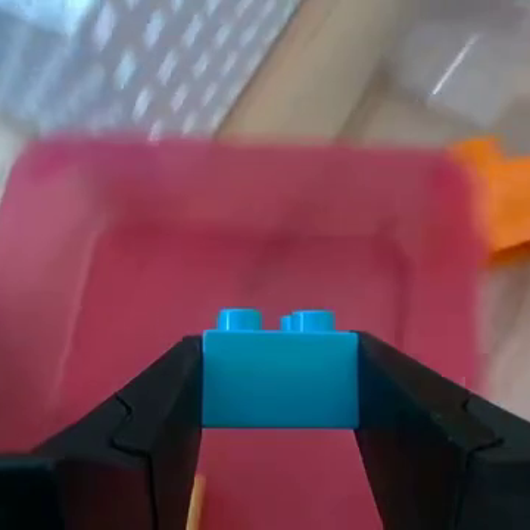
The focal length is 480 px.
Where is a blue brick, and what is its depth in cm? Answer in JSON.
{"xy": [280, 374], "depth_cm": 9.3}
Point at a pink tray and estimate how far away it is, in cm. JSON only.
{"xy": [152, 234], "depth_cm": 25.4}
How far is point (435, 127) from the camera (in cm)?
25.2
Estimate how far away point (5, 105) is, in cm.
26.5
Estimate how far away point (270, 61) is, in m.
0.280
